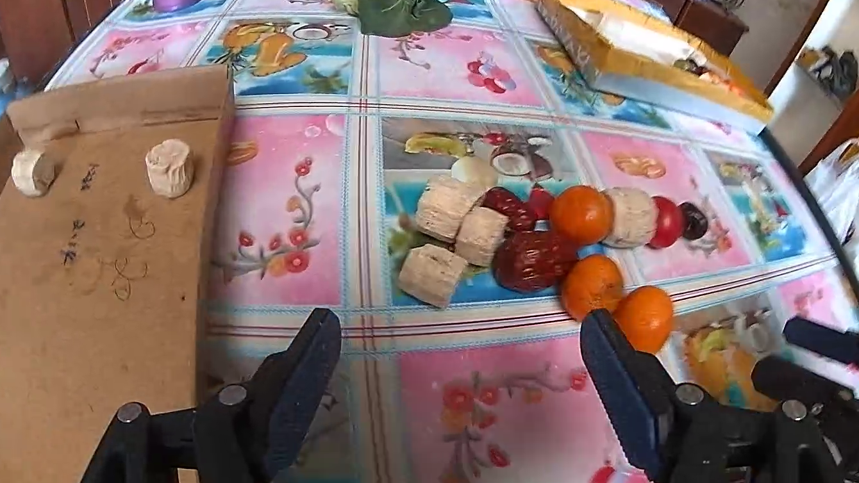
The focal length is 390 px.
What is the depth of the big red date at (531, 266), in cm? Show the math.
True size: about 3.2 cm
Endpoints: (523, 293), (544, 230)
Size in the image = sqrt((544 - 523)^2 + (293 - 230)^2) = 66 px
Distance from the camera = focal length * true size / size in the image = 390 * 3.2 / 66 = 18.9 cm
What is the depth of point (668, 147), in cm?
30.7
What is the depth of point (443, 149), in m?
0.237
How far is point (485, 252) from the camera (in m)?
0.174
